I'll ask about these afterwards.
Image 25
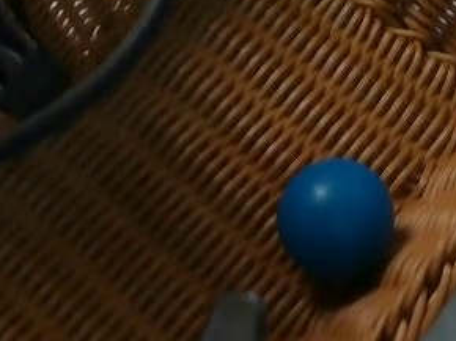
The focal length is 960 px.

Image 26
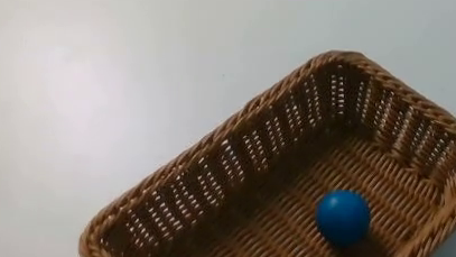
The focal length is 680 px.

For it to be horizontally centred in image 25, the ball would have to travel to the left.
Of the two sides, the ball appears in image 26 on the right.
